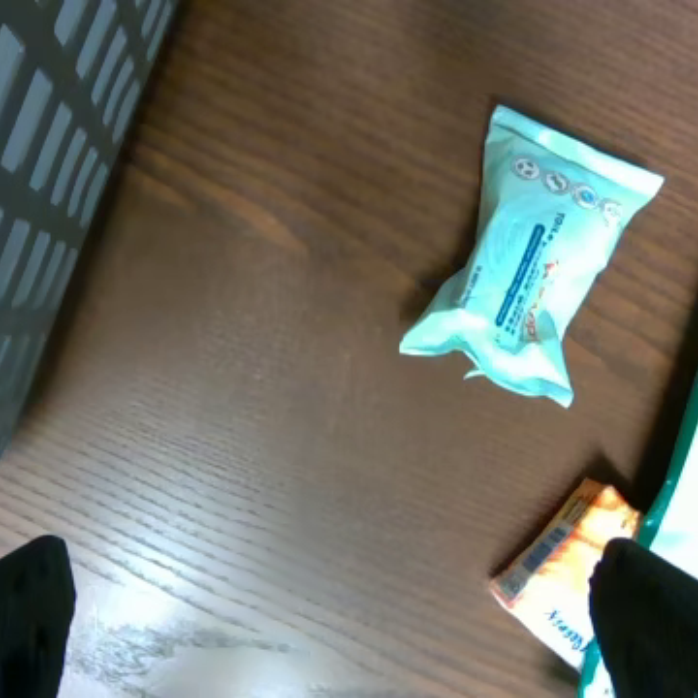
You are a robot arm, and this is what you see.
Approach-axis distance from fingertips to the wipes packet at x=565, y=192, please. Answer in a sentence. Depth-wise, along the approach, the wipes packet at x=565, y=192 lies in front of the fingers by 21.8 cm.
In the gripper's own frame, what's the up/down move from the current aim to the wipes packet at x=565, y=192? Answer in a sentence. Seen from the wrist camera, the wipes packet at x=565, y=192 sits off the gripper axis vertically, at 1.0 cm up.
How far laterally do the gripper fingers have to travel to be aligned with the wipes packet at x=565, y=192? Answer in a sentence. The left-right offset of the wipes packet at x=565, y=192 with respect to the end effector is 10.9 cm to the right.
